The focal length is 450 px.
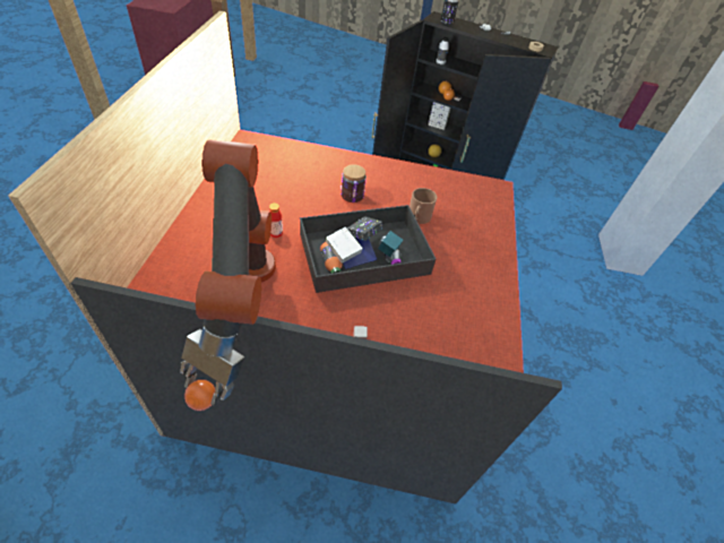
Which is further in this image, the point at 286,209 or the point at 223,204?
the point at 286,209

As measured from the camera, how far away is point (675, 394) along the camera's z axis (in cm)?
213.5

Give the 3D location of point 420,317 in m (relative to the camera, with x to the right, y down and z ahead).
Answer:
(0.173, 0.136, 1.338)

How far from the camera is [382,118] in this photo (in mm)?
2480

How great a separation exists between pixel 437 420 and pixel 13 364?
6.018 ft

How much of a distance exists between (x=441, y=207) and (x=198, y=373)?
101.1cm

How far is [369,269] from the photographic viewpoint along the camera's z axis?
1347mm

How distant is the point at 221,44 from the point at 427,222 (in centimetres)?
95.7

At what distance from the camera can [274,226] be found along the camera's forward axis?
1459 millimetres

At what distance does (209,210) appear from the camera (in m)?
1.55

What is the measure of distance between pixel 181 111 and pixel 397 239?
0.79 m

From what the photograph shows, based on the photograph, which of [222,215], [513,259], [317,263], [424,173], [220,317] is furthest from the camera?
[424,173]

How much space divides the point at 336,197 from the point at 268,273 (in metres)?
0.46

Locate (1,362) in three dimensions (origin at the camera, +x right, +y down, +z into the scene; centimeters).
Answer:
(-154.3, 39.0, 192.9)

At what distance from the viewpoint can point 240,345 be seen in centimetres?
113.8

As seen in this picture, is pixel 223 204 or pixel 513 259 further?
pixel 513 259

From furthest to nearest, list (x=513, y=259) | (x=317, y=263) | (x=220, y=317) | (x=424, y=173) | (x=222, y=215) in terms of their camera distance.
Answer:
(x=424, y=173) → (x=513, y=259) → (x=317, y=263) → (x=222, y=215) → (x=220, y=317)

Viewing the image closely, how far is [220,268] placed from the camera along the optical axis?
2.848 ft

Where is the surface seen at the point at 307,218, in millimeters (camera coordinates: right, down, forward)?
(-179, -172, 1472)

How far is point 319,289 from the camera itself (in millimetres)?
1351

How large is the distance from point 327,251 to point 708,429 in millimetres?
1944

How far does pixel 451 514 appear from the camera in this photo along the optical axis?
5.578ft
